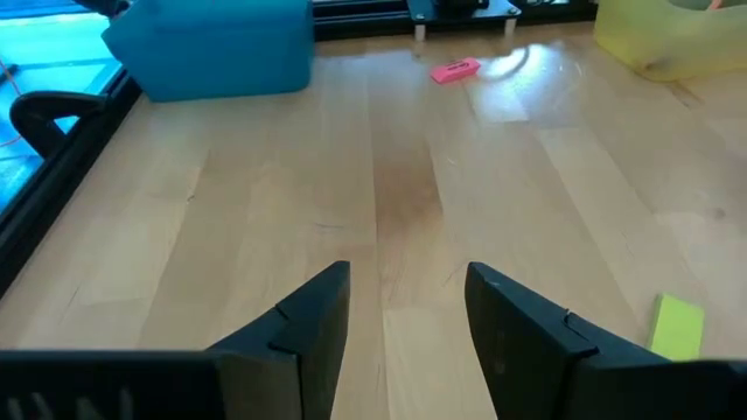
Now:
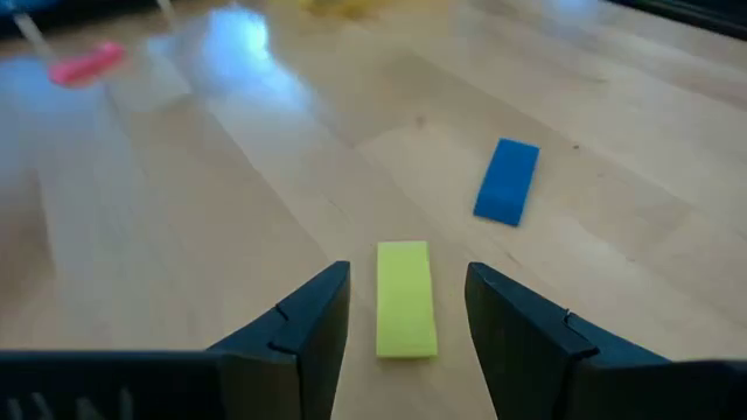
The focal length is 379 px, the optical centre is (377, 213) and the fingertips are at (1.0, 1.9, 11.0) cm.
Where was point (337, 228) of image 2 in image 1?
[630, 271]
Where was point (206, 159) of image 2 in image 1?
[537, 177]
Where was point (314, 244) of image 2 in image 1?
[611, 275]
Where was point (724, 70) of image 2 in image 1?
out of view
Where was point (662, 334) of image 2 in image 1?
out of view
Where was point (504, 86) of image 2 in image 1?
out of view
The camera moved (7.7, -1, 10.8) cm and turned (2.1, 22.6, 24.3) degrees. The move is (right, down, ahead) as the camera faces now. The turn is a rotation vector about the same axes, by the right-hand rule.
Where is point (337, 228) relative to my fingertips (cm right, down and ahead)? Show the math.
In image 1: (630, 271)
Lens distortion: small
Without the rotation = (630, 271) rotated by (-2.1, -22.6, -24.3) degrees = (459, 211)
Shift in x = 459 − 337 = 122 px
Pixels from centre = 459 − 377 = 82 px
Depth = (focal length × move right − pixels from centre × move ahead) ÷ shift = (379 × 7.7 − 82 × 10.8) ÷ 122 = (2918.3 − 885.6) ÷ 122 = 2032.7 ÷ 122 = 16.7 cm
Right of the camera = (x − centre x) × depth ÷ focal length = (337 − 377) × 16.7 ÷ 379 = -1.8 cm
Down from the camera = (y − centre y) × depth ÷ focal length = (228 − 213) × 16.7 ÷ 379 = 0.7 cm
From the fingertips = (right, down, depth) − fingertips = (-1.8, 0.7, 16.7) − (1.0, 1.9, 11.0) = (-2.8, -1.2, 5.7) cm
Is that point where the fingertips would close? no
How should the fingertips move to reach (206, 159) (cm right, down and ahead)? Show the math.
In image 1: (537, 177)
Lens distortion: small
Without the rotation = (537, 177) rotated by (-2.1, -22.6, -24.3) degrees = (359, 165)
Shift in x = 359 − 206 = 153 px
Pixels from centre = 359 − 377 = -18 px
Depth = (focal length × move right − pixels from centre × move ahead) ÷ shift = (379 × 7.7 − (-18) × 10.8) ÷ 153 = (2918.3 − (-194.4)) ÷ 153 = 3112.7 ÷ 153 = 20.3 cm
Right of the camera = (x − centre x) × depth ÷ focal length = (206 − 377) × 20.3 ÷ 379 = -9.2 cm
Down from the camera = (y − centre y) × depth ÷ focal length = (159 − 213) × 20.3 ÷ 379 = -2.9 cm
From the fingertips = (right, down, depth) − fingertips = (-9.2, -2.9, 20.3) − (1.0, 1.9, 11.0) = (-10.2, -4.8, 9.3) cm
Is that point where the fingertips would close? no
